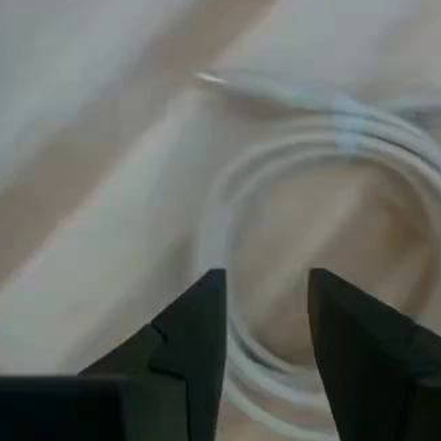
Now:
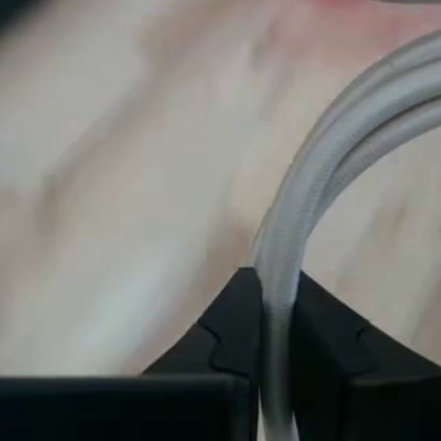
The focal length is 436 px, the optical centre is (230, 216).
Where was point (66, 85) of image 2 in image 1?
out of view
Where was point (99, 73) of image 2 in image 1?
out of view
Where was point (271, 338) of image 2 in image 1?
on the gripper
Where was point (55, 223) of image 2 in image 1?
out of view
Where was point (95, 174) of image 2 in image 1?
out of view
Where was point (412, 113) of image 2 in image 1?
moved
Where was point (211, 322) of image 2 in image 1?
on the gripper
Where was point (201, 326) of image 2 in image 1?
on the gripper
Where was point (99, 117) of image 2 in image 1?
out of view
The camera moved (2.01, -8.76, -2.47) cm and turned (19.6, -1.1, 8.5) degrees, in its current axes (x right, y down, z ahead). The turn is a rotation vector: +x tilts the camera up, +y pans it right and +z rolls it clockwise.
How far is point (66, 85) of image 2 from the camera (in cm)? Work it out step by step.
Same point in image 1: out of view, so can't triangulate
Estimated depth ≈ 28.2 cm
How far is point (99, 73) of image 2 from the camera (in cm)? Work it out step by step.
Same point in image 1: out of view, so can't triangulate
Estimated depth ≈ 28.6 cm
